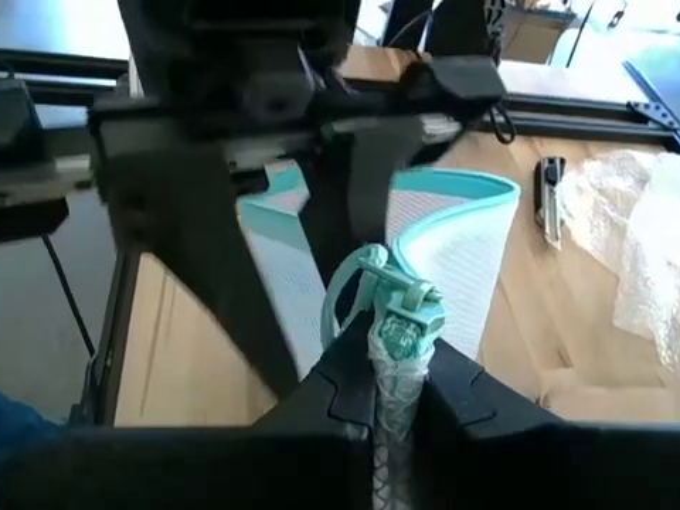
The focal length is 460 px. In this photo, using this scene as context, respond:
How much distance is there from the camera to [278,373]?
122 mm

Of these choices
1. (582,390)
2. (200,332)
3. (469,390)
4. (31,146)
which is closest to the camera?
(469,390)

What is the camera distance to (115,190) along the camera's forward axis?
116 millimetres

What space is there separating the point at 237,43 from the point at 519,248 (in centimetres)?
45.0

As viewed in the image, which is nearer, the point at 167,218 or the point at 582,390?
the point at 167,218

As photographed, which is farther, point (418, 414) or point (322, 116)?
point (322, 116)

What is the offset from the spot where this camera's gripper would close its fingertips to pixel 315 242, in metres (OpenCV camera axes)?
(-0.020, -0.023, 0.052)

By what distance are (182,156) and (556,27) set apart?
2149 mm

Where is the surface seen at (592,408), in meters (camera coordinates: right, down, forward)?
(0.123, 0.075, 0.220)

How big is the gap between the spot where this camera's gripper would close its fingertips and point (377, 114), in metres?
0.07

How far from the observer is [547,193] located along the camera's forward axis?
55.4cm

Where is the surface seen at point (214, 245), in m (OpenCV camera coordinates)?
(-0.032, -0.002, 0.119)

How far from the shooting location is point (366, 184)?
0.453ft

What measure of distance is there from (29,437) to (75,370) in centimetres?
36.8

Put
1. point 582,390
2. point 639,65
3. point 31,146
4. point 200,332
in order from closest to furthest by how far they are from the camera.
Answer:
point 31,146
point 582,390
point 200,332
point 639,65

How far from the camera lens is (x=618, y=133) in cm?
65.8

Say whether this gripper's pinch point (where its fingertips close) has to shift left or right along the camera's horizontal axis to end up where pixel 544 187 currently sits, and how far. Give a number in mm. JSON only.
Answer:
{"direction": "right", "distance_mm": 239}

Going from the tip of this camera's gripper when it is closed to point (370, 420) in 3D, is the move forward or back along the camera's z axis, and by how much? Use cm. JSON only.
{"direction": "back", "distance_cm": 4.8}

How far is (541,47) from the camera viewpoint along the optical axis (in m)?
1.89

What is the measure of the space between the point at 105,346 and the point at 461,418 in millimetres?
378

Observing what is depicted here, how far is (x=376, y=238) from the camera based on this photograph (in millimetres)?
140

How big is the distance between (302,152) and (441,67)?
0.05 metres

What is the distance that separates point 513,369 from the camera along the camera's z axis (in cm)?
42.0

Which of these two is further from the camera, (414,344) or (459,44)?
(459,44)

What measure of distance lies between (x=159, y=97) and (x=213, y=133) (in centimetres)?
1.6

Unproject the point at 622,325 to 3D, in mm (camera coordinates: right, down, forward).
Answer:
(292, 73, 469)

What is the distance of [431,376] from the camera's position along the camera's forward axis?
0.07 m
